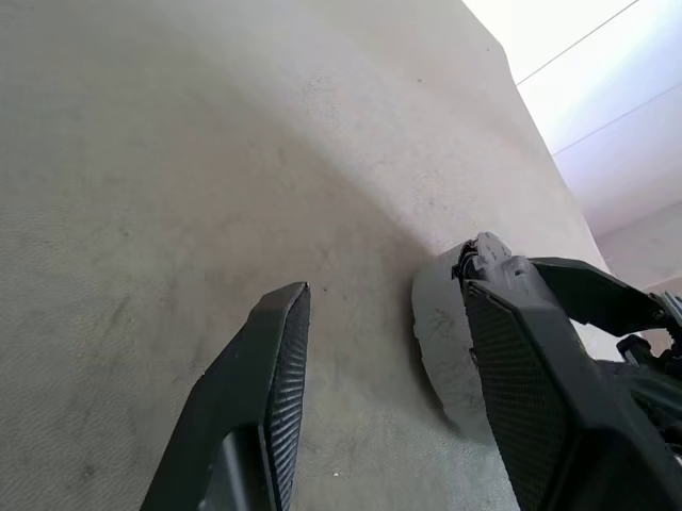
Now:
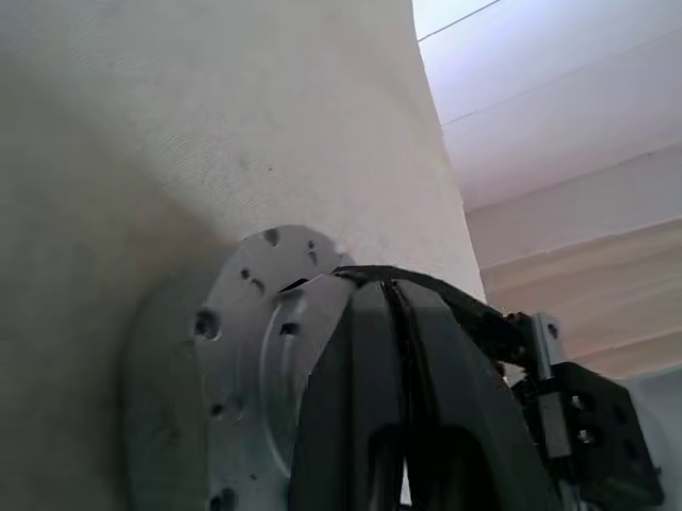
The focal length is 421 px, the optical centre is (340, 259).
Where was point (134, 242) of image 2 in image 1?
[397, 250]
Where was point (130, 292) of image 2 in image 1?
[403, 276]
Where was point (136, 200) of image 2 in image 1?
[392, 227]
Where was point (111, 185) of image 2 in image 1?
[381, 219]
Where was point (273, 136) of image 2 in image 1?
[441, 184]
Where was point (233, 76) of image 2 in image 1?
[412, 148]
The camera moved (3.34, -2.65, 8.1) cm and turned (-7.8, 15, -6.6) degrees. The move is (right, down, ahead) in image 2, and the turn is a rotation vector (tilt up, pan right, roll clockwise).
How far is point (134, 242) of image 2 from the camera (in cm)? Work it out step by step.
In image 1: (397, 250)
Lens distortion: small
Corrected for the turn = (397, 250) rotated by (7.8, -15, 6.6) degrees = (290, 192)
Shift in x = 290 - 134 = 156 px
Pixels from centre = 290 - 340 = -50 px
Depth = (focal length · move right - pixels from centre · move ahead) / shift = (421 · 3.34 - (-50) · 8.1) / 156 = (1406.14 - (-405)) / 156 = 1811.14 / 156 = 11.6 cm
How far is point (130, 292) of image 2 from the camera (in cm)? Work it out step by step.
In image 1: (403, 276)
Lens distortion: small
Corrected for the turn = (403, 276) rotated by (7.8, -15, 6.6) degrees = (293, 219)
Shift in x = 293 - 130 = 163 px
Pixels from centre = 293 - 340 = -47 px
Depth = (focal length · move right - pixels from centre · move ahead) / shift = (421 · 3.34 - (-47) · 8.1) / 163 = (1406.14 - (-380.7)) / 163 = 1786.84 / 163 = 11.0 cm
